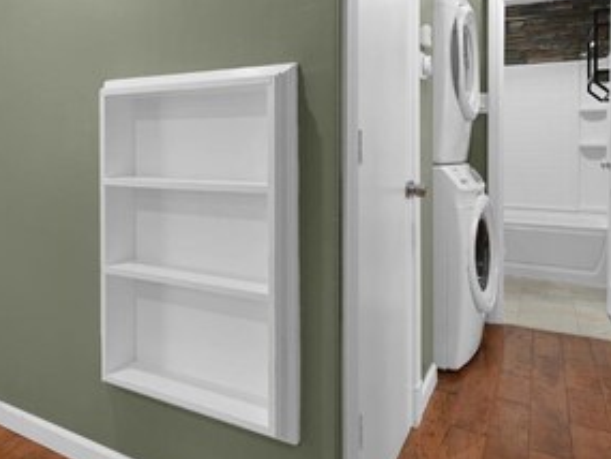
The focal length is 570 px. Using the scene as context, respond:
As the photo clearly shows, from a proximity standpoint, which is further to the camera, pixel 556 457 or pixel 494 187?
pixel 494 187

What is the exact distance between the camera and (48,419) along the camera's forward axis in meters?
2.02

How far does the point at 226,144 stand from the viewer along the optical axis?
1.63 metres

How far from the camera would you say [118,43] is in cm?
169

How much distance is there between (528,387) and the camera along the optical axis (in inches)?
119

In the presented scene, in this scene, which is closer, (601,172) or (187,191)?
(187,191)

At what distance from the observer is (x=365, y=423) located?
1786mm

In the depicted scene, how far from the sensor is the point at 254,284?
1.60 meters

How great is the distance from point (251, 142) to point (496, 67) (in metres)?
2.68

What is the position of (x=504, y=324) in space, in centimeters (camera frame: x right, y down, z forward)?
(113, 53, 399)

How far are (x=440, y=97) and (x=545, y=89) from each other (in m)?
3.33

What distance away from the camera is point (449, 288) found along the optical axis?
300cm

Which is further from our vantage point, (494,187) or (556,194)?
(556,194)

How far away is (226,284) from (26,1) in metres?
1.29

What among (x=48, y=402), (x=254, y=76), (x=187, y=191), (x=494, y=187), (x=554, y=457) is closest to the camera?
(x=254, y=76)

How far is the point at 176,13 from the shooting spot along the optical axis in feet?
5.24

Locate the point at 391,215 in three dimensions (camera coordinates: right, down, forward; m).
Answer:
(0.26, -0.06, 2.04)

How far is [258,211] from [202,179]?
7.5 inches

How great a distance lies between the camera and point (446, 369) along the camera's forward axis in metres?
3.11

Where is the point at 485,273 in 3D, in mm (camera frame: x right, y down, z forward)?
(915, 202, 3508)

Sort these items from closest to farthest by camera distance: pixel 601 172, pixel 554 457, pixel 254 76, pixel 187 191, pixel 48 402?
pixel 254 76 → pixel 187 191 → pixel 48 402 → pixel 554 457 → pixel 601 172

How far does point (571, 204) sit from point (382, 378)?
4300 mm

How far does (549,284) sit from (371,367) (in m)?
3.72
